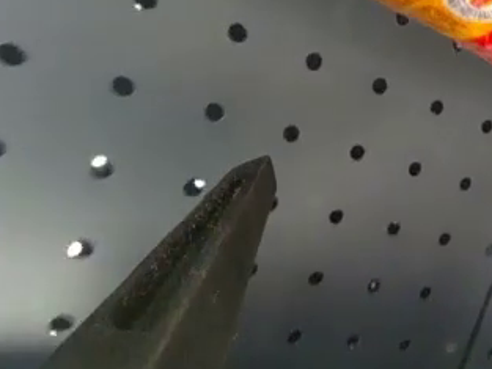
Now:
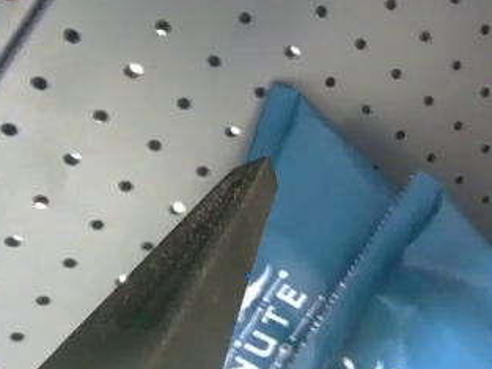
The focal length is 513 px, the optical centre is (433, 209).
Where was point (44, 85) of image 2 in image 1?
out of view
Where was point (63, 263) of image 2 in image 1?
out of view
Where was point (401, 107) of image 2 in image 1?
hidden
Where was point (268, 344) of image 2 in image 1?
out of view
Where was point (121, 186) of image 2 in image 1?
out of view
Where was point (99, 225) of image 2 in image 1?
out of view
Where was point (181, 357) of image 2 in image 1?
on the gripper
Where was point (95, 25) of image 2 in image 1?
out of view
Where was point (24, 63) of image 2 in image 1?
out of view
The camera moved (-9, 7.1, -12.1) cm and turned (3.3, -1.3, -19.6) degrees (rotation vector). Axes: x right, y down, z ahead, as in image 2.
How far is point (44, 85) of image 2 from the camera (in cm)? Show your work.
Match in image 1: out of view, so can't triangulate
Depth by eye ≈ 23.4 cm
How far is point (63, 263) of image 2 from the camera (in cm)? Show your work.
Match in image 1: out of view, so can't triangulate
Depth by eye ≈ 26.6 cm
